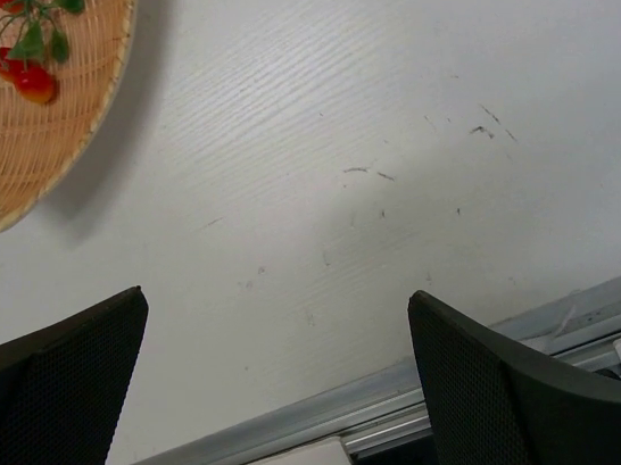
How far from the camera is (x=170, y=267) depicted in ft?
1.139

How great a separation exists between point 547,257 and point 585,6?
15.5cm

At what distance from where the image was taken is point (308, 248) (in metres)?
0.326

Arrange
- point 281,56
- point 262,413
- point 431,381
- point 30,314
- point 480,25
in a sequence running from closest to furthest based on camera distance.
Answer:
point 431,381, point 480,25, point 281,56, point 262,413, point 30,314

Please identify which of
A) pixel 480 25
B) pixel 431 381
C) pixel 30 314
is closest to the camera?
pixel 431 381

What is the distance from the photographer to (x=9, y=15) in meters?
0.321

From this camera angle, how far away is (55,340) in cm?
9.5

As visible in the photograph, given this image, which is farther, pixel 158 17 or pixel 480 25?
pixel 158 17

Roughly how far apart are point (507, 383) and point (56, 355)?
0.091m

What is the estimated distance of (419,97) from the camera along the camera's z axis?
11.87 inches

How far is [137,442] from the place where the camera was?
14.68 inches

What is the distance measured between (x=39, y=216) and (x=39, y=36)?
0.454 feet

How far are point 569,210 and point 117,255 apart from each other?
331mm

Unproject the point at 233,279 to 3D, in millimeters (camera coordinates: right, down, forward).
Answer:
(-59, 36, 339)

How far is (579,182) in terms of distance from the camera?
11.45 inches

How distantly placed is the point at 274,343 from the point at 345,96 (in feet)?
0.620

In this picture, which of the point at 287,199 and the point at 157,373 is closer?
the point at 287,199

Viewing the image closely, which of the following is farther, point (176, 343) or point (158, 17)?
point (176, 343)

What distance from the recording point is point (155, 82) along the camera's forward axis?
33.0 cm

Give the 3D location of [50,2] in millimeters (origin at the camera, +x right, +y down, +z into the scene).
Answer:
(-194, -171, 329)

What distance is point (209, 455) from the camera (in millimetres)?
365

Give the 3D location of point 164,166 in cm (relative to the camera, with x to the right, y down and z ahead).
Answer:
(-11.1, -5.0, 33.7)

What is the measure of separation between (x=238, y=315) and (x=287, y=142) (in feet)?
0.447
